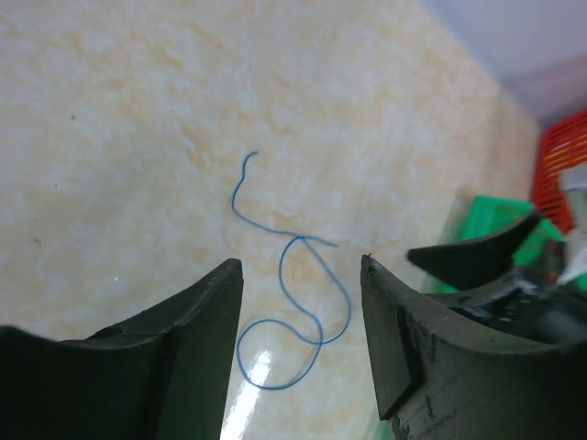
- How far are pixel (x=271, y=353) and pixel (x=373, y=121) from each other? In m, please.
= 0.316
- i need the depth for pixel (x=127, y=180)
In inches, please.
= 12.5
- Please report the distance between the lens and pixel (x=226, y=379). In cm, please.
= 11.8
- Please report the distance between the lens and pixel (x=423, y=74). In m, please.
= 0.542
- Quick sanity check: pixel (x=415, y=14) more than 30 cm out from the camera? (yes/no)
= yes
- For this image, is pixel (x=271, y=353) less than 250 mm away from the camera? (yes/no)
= no
